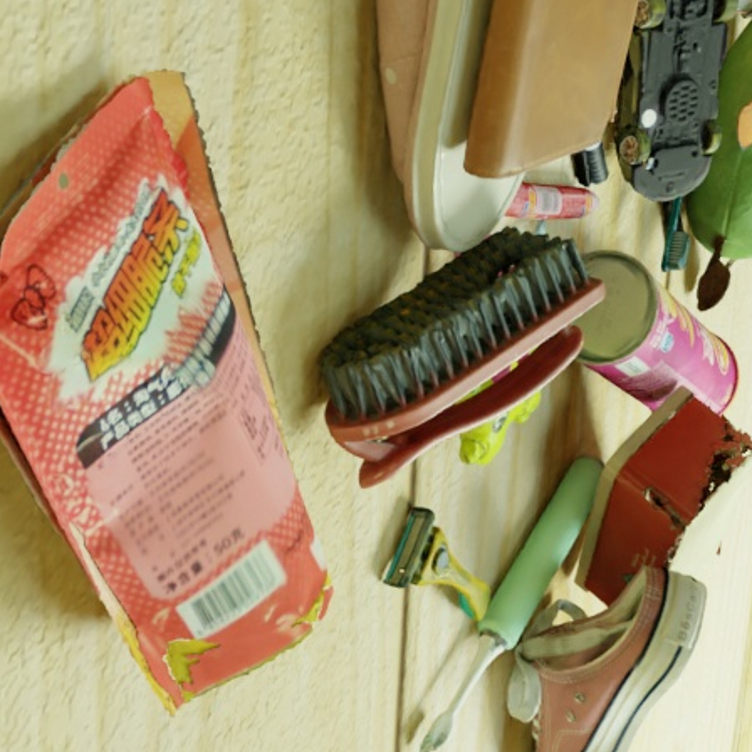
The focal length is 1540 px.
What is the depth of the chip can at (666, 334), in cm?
98.2
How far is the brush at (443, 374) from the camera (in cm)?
71.0
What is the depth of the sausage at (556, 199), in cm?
84.4
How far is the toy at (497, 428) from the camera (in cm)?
82.8
